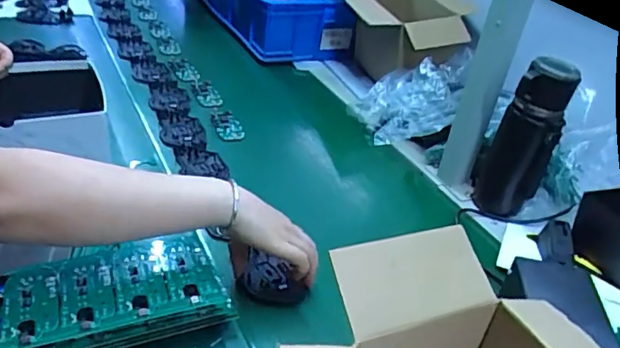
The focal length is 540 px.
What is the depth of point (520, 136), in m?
0.736
